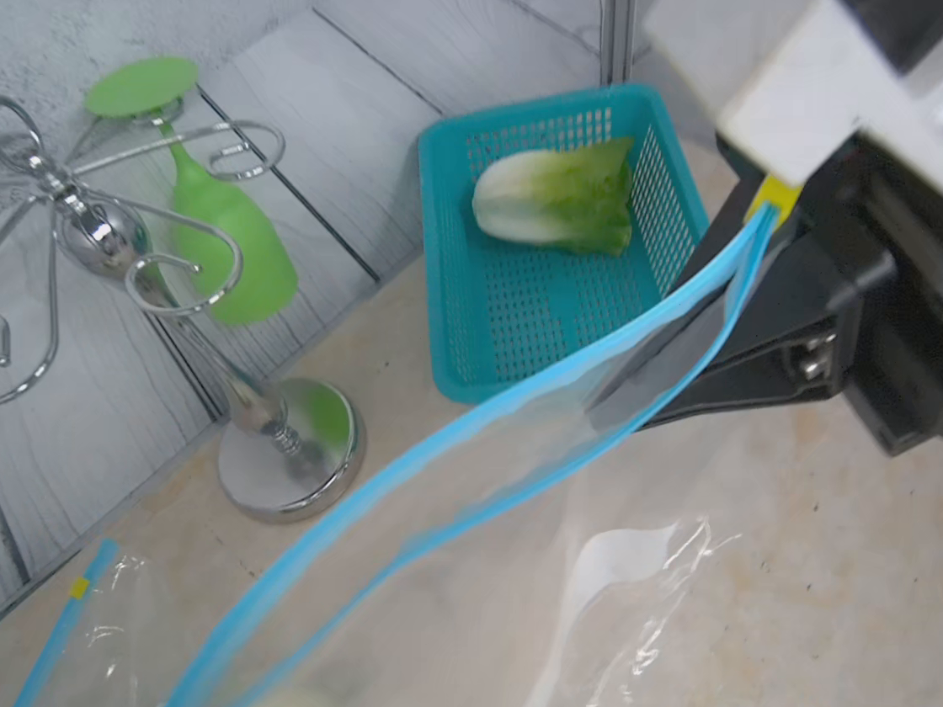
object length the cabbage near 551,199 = 0.158 metres
